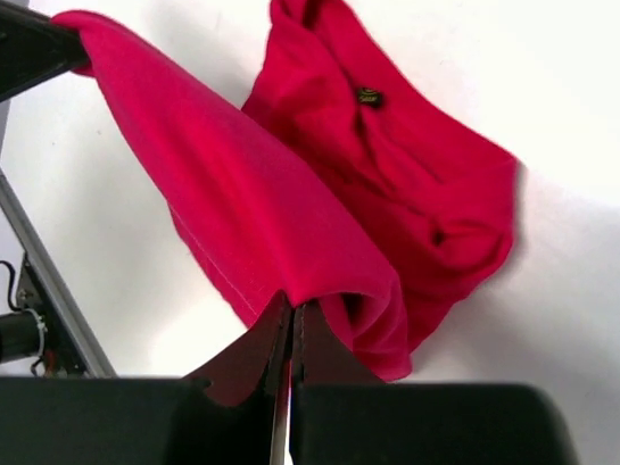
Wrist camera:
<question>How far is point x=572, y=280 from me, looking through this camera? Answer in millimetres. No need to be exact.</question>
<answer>210 mm</answer>
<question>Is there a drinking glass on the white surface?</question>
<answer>No, there isn't</answer>
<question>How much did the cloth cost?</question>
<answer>Can't tell from the photo</answer>
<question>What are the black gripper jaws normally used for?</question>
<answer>Grasping and holding objects</answer>
